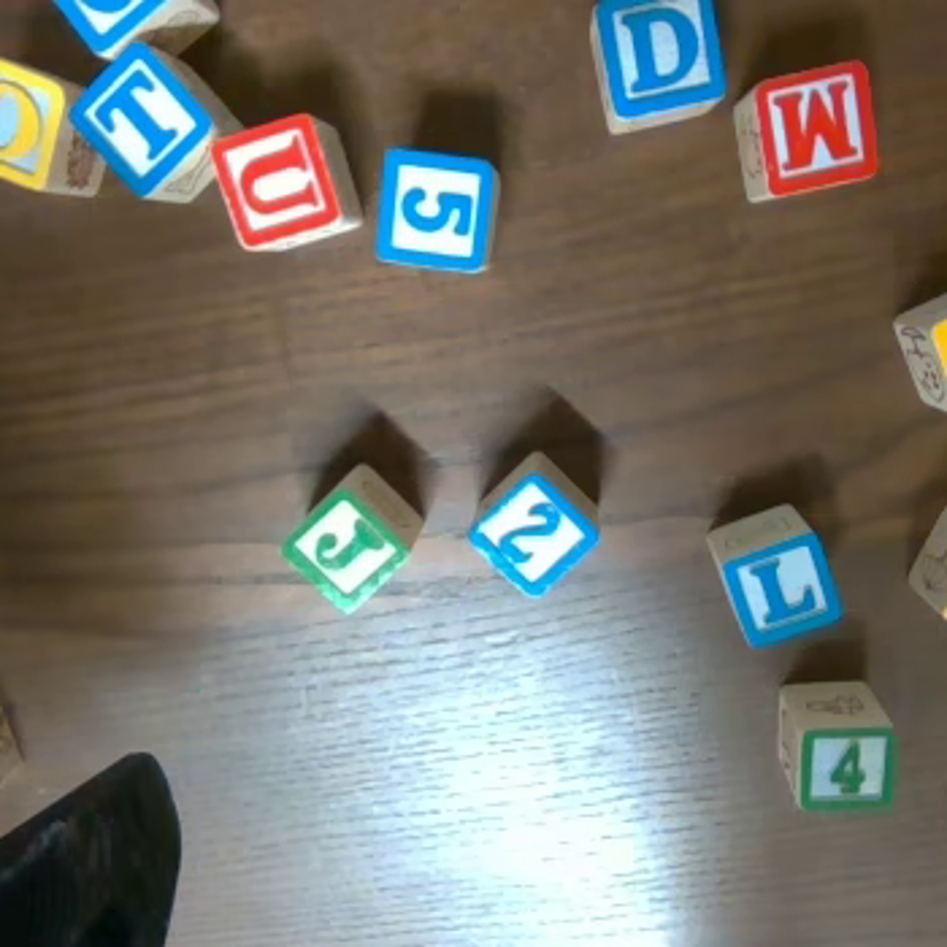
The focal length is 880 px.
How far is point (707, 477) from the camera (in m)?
0.29
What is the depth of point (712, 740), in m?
0.32
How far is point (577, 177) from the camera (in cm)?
26.7
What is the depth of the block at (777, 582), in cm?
27.9
